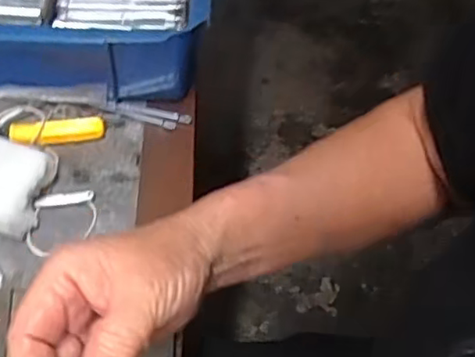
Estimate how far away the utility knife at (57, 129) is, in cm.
47.1
